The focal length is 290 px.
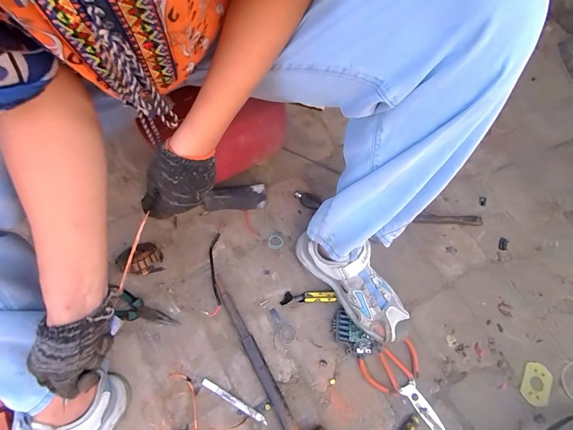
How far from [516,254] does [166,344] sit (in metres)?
0.747

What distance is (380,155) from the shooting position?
0.359 m

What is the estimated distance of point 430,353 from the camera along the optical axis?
0.563 m

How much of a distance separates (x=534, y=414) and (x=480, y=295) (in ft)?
0.697

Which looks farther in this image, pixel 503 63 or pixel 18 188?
pixel 18 188

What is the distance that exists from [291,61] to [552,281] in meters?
0.694

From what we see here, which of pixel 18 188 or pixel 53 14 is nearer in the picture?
pixel 53 14

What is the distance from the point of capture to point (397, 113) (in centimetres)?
31.5

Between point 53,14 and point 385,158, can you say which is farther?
point 385,158

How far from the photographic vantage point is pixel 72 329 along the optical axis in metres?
0.297

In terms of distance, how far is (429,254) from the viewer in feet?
2.063

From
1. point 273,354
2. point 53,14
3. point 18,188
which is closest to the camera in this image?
point 53,14

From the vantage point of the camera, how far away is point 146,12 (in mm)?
216

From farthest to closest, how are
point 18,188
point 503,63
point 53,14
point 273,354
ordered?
point 273,354 > point 18,188 > point 503,63 > point 53,14

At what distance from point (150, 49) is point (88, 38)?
0.146ft

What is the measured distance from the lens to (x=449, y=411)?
1.724ft

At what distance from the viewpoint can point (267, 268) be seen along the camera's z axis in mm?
623

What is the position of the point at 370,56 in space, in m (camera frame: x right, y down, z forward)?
(0.085, -0.160, 0.297)

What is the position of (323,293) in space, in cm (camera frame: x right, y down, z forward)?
(7.4, 15.8, 59.1)

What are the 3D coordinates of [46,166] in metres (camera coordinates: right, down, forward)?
(-0.237, -0.048, 0.290)

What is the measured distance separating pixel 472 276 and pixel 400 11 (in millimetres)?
547

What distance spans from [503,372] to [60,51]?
79.0 centimetres

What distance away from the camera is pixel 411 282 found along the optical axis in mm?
610
